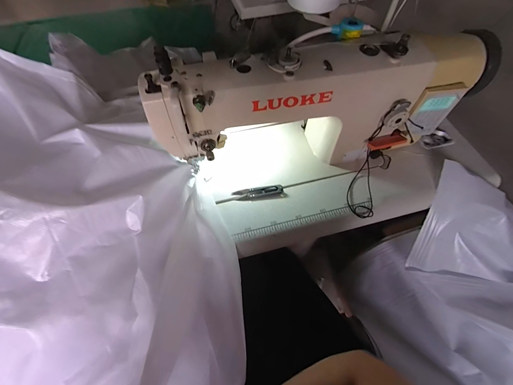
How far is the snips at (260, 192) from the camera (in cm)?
49.8
